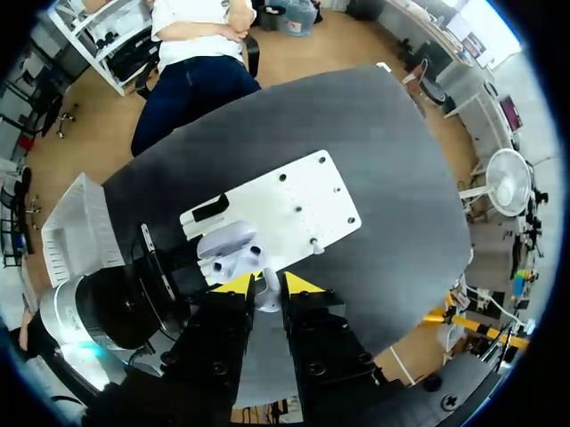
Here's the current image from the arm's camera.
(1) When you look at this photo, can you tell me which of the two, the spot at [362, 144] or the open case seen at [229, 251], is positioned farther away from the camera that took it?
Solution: The spot at [362, 144].
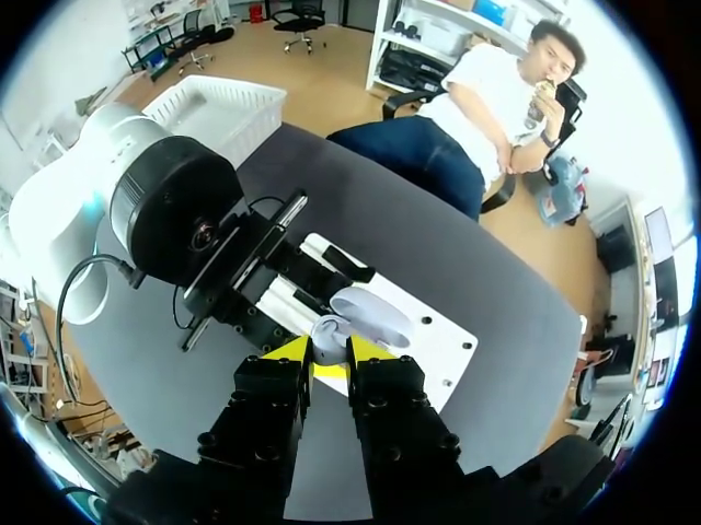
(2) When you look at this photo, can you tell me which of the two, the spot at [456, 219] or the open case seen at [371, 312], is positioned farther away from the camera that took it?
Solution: The spot at [456, 219].
